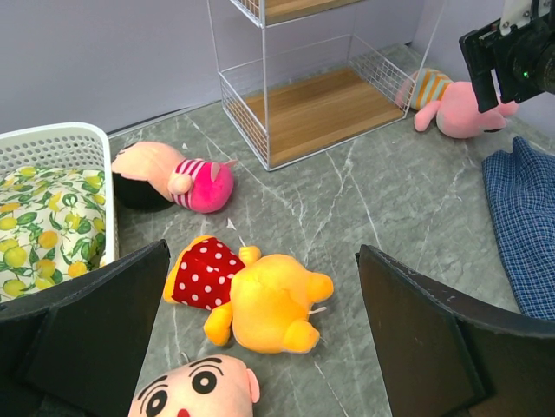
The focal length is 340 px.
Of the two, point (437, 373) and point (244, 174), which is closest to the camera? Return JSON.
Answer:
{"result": "point (437, 373)"}
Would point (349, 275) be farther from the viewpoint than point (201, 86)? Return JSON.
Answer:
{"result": false}
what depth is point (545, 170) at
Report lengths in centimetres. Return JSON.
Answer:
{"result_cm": 49.0}
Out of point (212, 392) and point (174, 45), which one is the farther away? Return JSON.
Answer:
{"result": "point (174, 45)"}
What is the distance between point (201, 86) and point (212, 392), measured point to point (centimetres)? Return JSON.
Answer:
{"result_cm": 55.8}
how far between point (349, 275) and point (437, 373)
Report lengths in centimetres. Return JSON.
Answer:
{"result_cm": 39.5}
